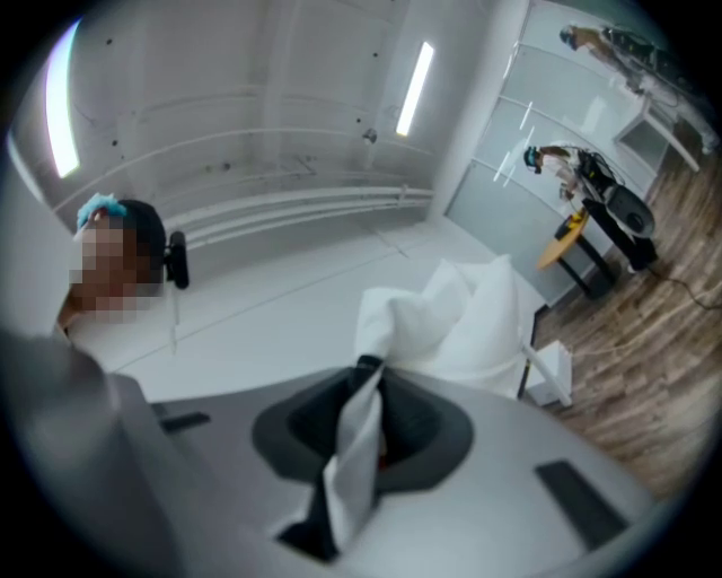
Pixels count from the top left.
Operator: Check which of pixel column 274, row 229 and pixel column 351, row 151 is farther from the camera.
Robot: Pixel column 351, row 151.
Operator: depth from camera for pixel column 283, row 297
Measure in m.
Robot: Roughly 1.36 meters.
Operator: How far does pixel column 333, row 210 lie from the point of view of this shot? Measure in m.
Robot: Roughly 1.81 meters.
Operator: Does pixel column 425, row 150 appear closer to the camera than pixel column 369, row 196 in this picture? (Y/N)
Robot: N.
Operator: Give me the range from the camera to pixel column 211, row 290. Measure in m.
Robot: Roughly 1.22 meters.
